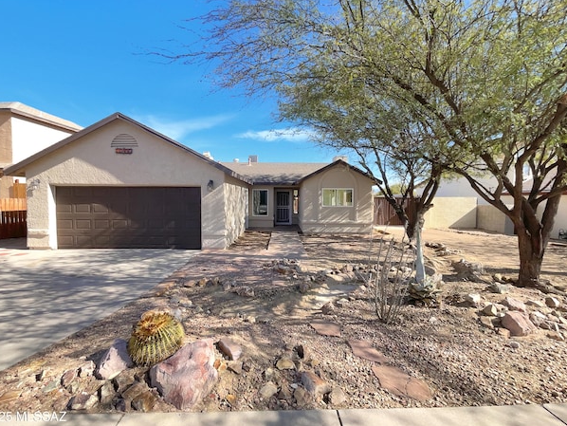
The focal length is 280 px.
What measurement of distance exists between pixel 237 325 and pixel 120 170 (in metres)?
8.31

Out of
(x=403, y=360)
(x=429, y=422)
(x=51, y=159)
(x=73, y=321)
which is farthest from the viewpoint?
(x=51, y=159)

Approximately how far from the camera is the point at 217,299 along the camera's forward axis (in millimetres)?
5101

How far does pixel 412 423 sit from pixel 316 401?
0.77 metres

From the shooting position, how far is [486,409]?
8.11ft

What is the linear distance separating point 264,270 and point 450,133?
4.93m

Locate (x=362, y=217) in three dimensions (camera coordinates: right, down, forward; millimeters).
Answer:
(4219, 247, 15330)

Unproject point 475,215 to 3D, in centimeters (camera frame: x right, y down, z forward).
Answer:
(1351, 19, 2040)

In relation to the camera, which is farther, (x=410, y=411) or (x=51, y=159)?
(x=51, y=159)

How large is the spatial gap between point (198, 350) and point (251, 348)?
675mm

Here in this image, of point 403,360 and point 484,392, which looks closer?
point 484,392

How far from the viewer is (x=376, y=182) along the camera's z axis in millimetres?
12958

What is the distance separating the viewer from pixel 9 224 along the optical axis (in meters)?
12.4

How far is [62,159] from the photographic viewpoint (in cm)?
975

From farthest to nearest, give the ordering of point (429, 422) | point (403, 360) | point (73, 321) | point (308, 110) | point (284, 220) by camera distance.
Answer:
point (284, 220) > point (308, 110) > point (73, 321) > point (403, 360) > point (429, 422)

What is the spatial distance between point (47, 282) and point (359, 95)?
801 cm

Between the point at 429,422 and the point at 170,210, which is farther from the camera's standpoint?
the point at 170,210

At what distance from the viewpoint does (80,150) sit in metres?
9.76

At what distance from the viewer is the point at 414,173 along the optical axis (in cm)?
1188

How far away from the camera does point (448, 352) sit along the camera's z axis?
3298 mm

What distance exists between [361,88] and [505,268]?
6472mm

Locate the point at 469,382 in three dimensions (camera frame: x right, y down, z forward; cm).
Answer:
(179, 163, 281)

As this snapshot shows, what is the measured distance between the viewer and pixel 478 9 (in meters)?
4.72
